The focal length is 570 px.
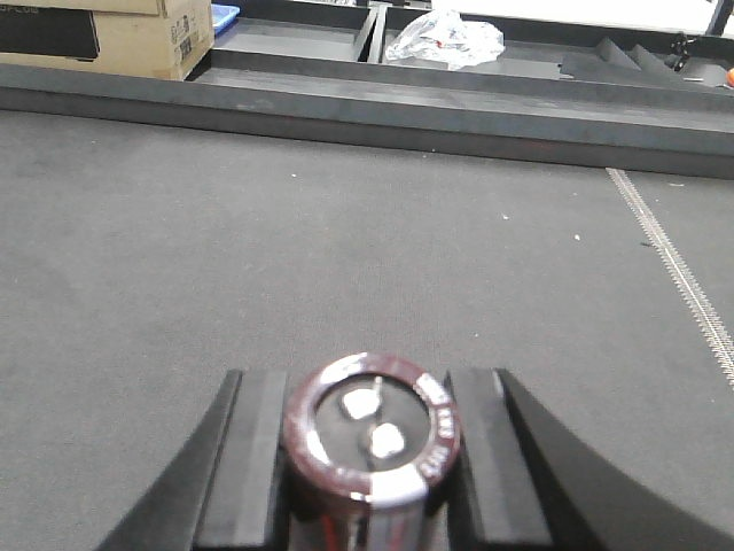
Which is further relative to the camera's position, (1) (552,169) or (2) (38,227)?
(1) (552,169)

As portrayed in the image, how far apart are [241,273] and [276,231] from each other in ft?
0.307

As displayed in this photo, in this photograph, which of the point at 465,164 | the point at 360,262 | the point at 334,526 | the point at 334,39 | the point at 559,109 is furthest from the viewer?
the point at 334,39

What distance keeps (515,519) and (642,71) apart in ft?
5.609

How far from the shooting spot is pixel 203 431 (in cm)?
9.3

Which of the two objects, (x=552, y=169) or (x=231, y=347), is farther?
(x=552, y=169)

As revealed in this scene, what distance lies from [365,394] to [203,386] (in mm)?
459

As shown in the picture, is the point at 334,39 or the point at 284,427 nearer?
the point at 284,427

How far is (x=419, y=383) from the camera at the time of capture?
3.83 inches

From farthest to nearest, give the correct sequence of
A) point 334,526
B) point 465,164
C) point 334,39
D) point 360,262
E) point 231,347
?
point 334,39
point 465,164
point 360,262
point 231,347
point 334,526

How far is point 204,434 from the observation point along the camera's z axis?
9.2 cm

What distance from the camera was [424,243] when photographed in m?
0.723

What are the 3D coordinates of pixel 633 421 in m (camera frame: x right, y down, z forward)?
(0.240, 0.150, 0.514)

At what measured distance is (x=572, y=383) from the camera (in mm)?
546

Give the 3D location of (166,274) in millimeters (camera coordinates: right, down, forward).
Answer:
(-226, 22, 645)

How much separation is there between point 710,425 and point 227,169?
67.5cm

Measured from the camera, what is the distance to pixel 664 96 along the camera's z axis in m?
1.124

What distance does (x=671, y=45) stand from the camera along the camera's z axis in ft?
5.574

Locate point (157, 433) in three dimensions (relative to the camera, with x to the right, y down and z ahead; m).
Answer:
(-0.174, 0.149, 0.476)

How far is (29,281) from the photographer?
621mm

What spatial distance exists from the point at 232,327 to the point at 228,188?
0.283m

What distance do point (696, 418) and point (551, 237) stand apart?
0.294m

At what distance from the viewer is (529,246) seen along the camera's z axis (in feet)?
2.399
